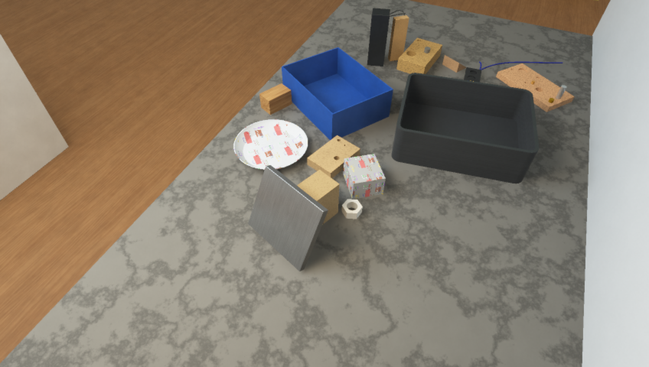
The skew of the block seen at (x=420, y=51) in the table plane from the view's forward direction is 31 deg.
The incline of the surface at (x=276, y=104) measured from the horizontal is 90 deg.
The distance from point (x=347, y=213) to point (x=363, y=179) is 85 millimeters.
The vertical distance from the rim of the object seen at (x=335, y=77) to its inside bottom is 87 millimeters.
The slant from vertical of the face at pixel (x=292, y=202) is 27 deg.
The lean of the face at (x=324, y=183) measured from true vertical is 90 deg.
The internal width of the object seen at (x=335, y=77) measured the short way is 185 millimeters.
